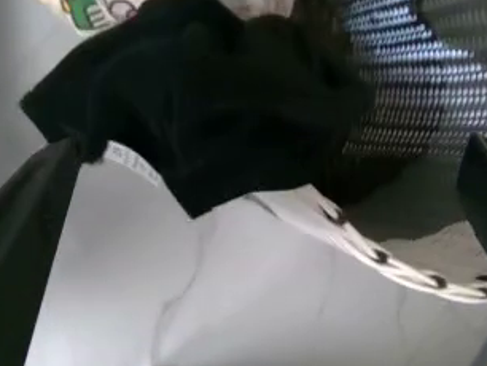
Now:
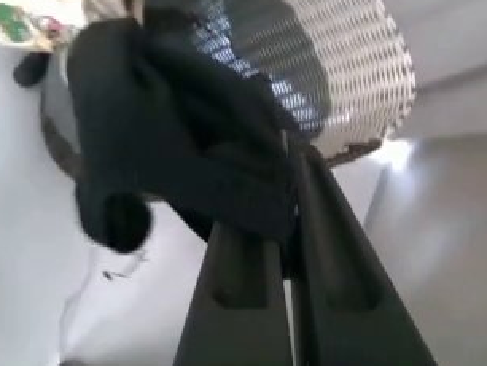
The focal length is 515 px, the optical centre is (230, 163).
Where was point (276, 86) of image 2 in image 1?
[471, 70]
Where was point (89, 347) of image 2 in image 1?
[185, 356]
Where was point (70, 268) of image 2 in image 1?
[173, 267]
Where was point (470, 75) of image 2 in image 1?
out of view
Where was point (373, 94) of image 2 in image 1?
out of view
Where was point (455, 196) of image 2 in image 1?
out of view
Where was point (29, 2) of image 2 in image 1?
out of view
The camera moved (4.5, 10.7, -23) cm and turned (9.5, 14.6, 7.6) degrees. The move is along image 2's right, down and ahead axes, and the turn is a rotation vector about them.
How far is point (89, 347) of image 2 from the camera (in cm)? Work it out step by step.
Same point in image 1: (185, 356)
Lens distortion: small
Corrected for the turn = (185, 356) rotated by (-9.5, -14.6, -7.6) degrees = (73, 489)
Disparity in y = 489 - 347 = 142 px
Pixels from centre = 489 - 163 = 326 px
Depth = (focal length · move down - pixels from centre · move ahead) / disparity = (515 · 10.7 - 326 · (-23)) / 142 = (5510.5 - (-7498)) / 142 = 13008.5 / 142 = 91.6 cm
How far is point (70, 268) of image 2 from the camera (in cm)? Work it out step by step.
Same point in image 1: (173, 267)
Lens distortion: small
Corrected for the turn = (173, 267) rotated by (-9.5, -14.6, -7.6) degrees = (49, 387)
Disparity in y = 387 - 268 = 119 px
Pixels from centre = 387 - 163 = 224 px
Depth = (focal length · move down - pixels from centre · move ahead) / disparity = (515 · 10.7 - 224 · (-23)) / 119 = (5510.5 - (-5152)) / 119 = 10662.5 / 119 = 89.6 cm
